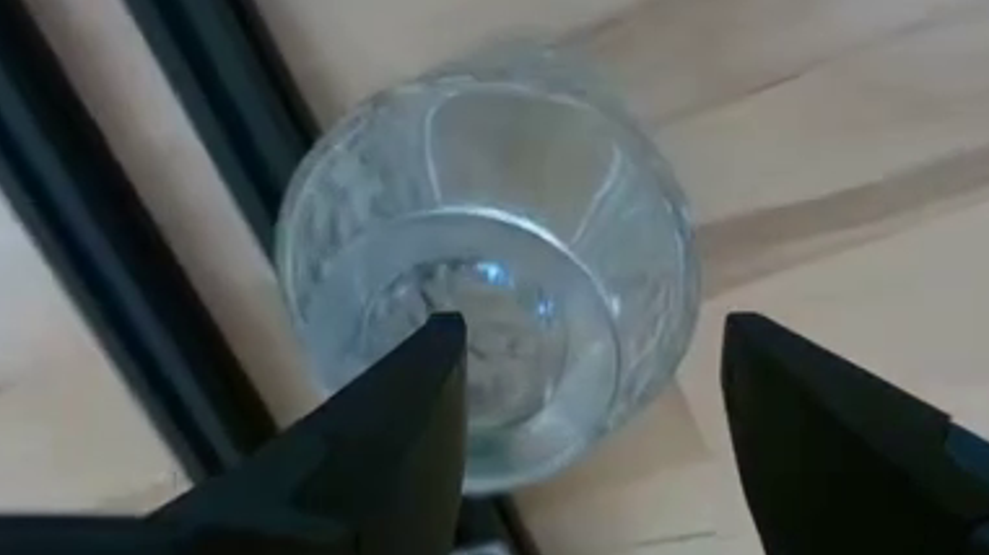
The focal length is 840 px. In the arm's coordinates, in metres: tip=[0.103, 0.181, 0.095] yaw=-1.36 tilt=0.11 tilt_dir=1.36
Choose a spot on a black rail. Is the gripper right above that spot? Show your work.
Black rail: at (37, 133)
Where the gripper would land: (600, 152)
Error right in the picture ≈ -0.137 m
Error up in the picture ≈ 0.007 m
Picture right, in the arm's axes = (cos(yaw), sin(yaw)) = (cos(-1.36), sin(-1.36)) = (0.209, -0.978)
Picture up, in the arm's axes = (-sin(yaw), cos(yaw)) = (0.978, 0.209)
Move = error right · picture right + error up · picture up = -0.137 · (0.209, -0.978) + 0.007 · (0.978, 0.209) = (-0.022, 0.135) m
New position = tip + move = (0.103, 0.181) + (-0.022, 0.135) = (0.081, 0.316) m
Distance to move = √((-0.022)² + 0.135²) = 0.137 m
Lined up (within 0.02 m)? 0.137 ≥ 0.02, so no
